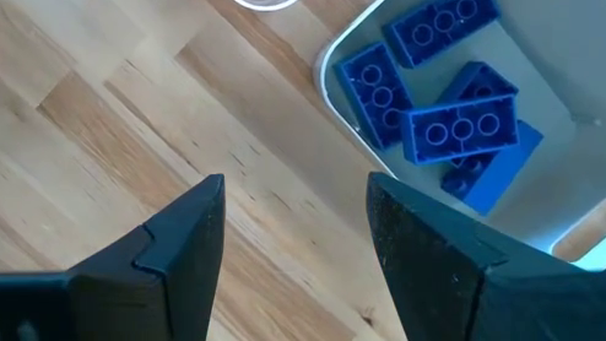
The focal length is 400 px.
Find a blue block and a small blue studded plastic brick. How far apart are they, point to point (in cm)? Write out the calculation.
Blue block: pixel (425, 32), depth ≈ 25.7 cm
Small blue studded plastic brick: pixel (464, 128), depth ≈ 24.4 cm
Offset in the image plane ≈ 6.4 cm
Depth offset = 25.7 - 24.4 = 1.3 cm
Total distance = √(offset in the image plane² + depth offset²) = √(6.4² + 1.3²) = 6.5 cm
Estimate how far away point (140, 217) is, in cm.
28.7
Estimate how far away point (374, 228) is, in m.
0.098
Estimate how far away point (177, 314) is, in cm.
6.6
